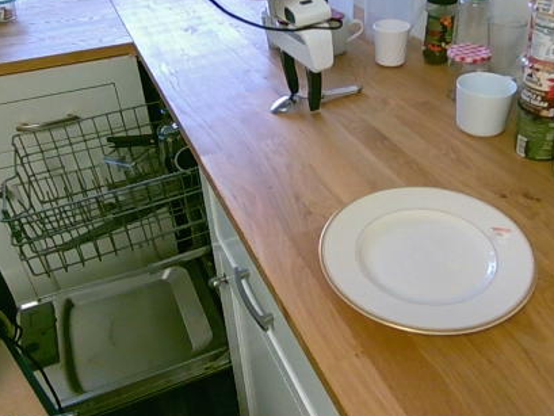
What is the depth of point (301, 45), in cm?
88.2
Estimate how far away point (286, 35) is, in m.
0.93
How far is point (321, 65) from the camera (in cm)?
86.7
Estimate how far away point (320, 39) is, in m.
0.85
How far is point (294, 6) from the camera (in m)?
0.84
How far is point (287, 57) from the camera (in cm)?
98.7
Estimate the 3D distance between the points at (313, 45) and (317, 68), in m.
0.04
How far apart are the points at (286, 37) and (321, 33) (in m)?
0.11
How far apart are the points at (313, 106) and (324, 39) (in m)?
0.15
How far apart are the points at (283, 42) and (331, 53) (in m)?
0.13
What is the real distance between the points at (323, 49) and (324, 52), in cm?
0.5
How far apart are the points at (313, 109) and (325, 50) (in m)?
0.14
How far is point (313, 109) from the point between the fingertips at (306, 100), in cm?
4.9
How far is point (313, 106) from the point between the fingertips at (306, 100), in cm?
5.1
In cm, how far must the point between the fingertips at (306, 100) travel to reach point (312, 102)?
5.6
